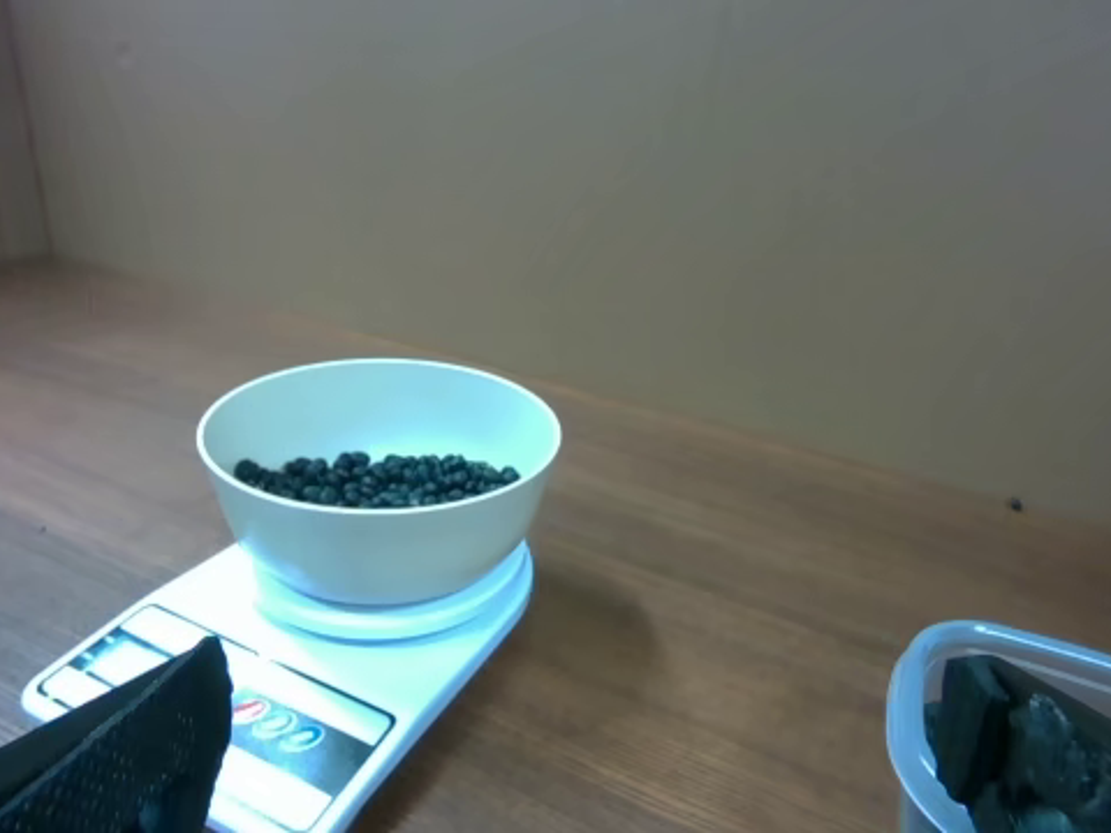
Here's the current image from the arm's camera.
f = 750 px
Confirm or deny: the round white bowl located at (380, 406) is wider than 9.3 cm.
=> yes
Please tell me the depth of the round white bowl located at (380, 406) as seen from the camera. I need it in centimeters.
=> 43.4
